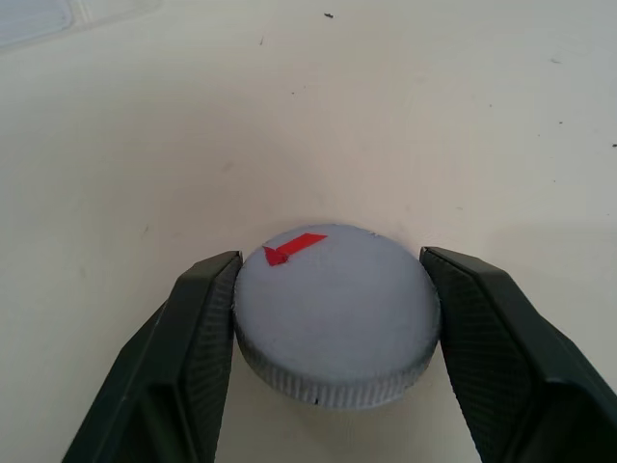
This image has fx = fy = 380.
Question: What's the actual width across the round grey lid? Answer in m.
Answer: 0.045

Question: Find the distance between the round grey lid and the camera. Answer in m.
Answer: 0.082

